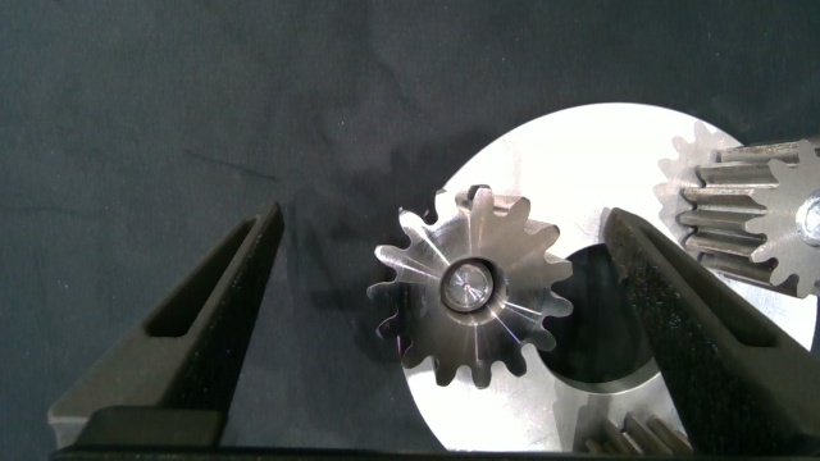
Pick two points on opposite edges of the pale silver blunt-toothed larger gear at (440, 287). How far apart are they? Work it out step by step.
Physical size ≈ 4.4 cm
Edges: (370, 287), (550, 287)
Size in pixels = 550 - 370 = 180 px
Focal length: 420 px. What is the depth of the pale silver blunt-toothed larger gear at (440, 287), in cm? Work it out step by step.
Depth = focal length · physical size / size in pixels = 420 · 4.4 / 180 = 10.3 cm
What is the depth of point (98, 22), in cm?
13.0
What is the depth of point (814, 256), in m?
0.108
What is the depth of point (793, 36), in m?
0.133
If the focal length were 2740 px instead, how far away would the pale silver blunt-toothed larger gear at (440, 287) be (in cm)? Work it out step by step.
Depth = focal length · physical size / size in pixels = 2740 · 4.4 / 180 = 67.0 cm
